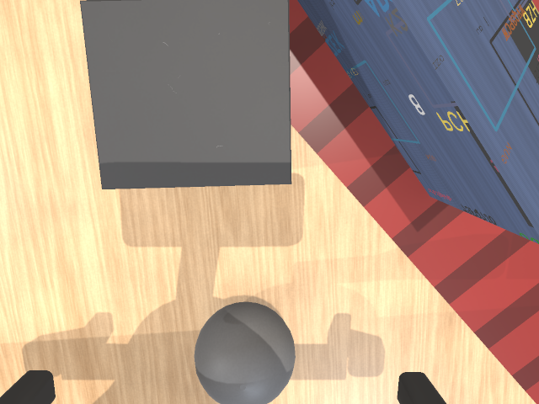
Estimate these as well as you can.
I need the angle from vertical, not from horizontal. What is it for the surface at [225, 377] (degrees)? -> 68
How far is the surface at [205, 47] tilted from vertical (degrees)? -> 90
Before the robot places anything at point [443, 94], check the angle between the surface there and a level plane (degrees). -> 90
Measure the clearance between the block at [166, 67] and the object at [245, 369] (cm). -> 5
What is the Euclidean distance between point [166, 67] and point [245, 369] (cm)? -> 10
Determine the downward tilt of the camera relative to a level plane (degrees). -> 78
